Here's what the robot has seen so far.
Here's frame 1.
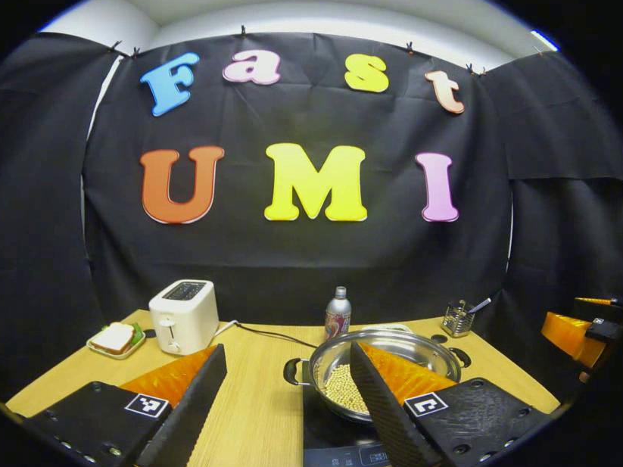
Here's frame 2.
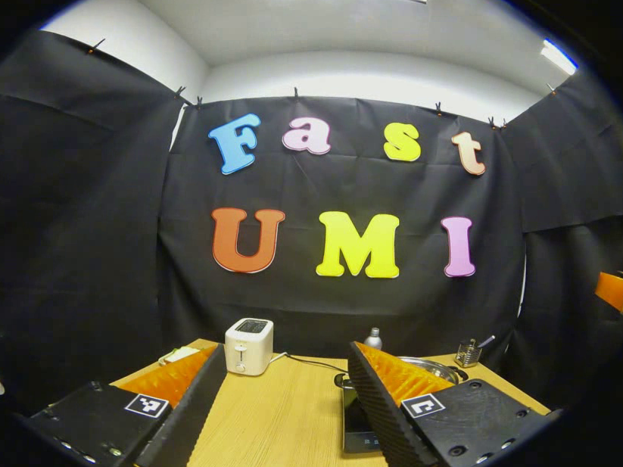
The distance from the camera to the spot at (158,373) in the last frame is 8.3 cm.
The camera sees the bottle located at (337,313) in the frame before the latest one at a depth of 50.3 cm.
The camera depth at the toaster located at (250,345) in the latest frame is 56.2 cm.
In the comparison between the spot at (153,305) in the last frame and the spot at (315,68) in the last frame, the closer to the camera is the spot at (153,305) in the last frame.
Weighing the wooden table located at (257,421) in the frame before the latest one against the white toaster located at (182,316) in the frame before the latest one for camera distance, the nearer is the wooden table.
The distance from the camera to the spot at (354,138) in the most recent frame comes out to 105.1 cm.
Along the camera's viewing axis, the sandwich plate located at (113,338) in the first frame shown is 37.4 cm out.
